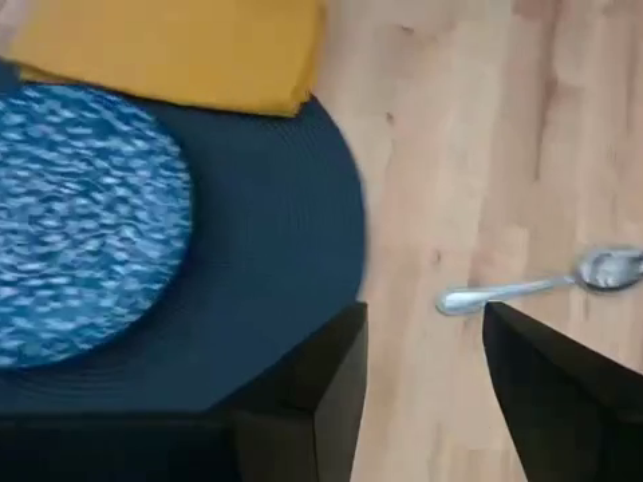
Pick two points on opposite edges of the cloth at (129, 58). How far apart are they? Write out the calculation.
Physical size ~ 24.1 cm
Endpoints: (8, 58), (316, 58)
Size in pixels = 316 - 8 = 308 px
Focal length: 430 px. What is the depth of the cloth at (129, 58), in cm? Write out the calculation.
Depth = focal length * physical size / size in pixels = 430 * 24.1 / 308 = 33.6 cm
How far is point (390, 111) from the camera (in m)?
0.39
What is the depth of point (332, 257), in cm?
34.2
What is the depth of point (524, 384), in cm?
8.2
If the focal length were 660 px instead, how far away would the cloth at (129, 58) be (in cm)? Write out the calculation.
Depth = focal length * physical size / size in pixels = 660 * 24.1 / 308 = 51.6 cm
